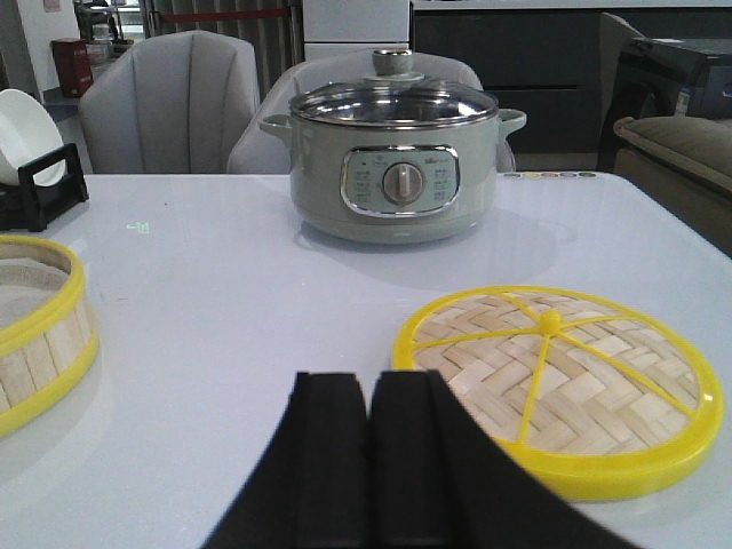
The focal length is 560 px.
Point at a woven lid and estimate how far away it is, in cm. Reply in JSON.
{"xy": [596, 397], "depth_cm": 34.9}
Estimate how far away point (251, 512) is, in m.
0.074
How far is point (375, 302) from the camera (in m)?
0.520
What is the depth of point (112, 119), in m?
1.442
